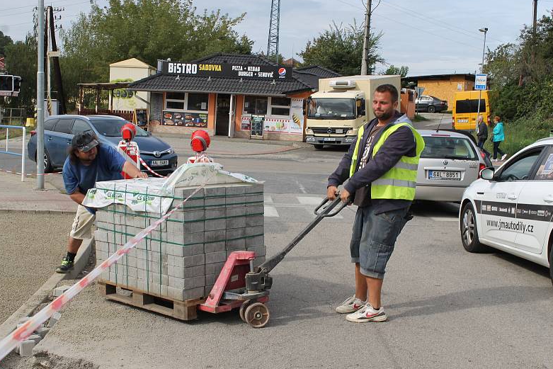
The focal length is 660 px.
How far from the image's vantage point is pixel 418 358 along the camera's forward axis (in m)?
4.85

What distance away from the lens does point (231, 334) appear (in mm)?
5325

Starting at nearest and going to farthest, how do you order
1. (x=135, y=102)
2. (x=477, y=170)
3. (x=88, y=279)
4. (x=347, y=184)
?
1. (x=88, y=279)
2. (x=347, y=184)
3. (x=477, y=170)
4. (x=135, y=102)

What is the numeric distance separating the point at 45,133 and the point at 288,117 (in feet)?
63.3

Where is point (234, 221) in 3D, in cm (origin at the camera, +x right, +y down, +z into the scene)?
(-36, 31, 563)

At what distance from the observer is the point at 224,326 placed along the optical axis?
556cm

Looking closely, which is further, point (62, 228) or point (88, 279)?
point (62, 228)

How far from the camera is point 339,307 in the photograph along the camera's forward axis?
5989 mm

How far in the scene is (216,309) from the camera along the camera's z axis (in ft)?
17.5

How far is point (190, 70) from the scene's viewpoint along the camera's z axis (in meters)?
37.7

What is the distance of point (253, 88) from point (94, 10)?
3547 cm

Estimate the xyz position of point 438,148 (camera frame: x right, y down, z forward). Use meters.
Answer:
(3.10, -0.69, 12.60)

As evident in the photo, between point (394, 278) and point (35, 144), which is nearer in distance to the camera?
point (394, 278)

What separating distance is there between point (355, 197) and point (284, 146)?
26.8m

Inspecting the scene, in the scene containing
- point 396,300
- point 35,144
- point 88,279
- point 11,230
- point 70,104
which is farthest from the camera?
point 70,104

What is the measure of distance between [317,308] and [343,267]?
1886 millimetres

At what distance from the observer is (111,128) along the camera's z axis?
17.8 metres

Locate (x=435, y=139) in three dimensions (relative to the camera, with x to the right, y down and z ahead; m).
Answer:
(3.08, -0.86, 12.74)

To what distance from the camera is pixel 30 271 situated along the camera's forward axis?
7.22 metres

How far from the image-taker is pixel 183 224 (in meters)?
5.25

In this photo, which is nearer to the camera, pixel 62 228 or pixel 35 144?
pixel 62 228

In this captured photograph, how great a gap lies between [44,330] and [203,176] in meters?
1.84

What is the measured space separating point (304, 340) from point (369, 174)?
1.44 meters
